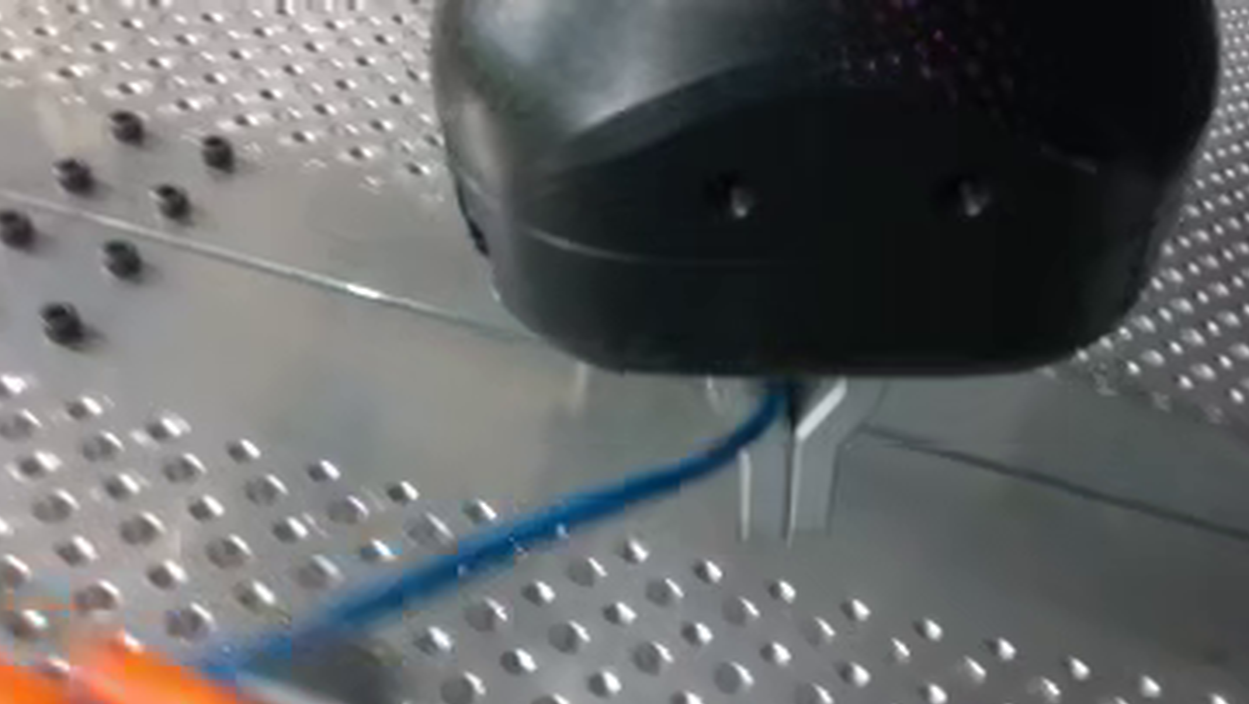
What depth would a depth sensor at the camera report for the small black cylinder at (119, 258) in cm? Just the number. 29.9
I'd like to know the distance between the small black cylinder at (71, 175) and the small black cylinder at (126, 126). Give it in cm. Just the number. 3.1
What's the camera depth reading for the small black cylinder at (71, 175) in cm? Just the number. 31.7
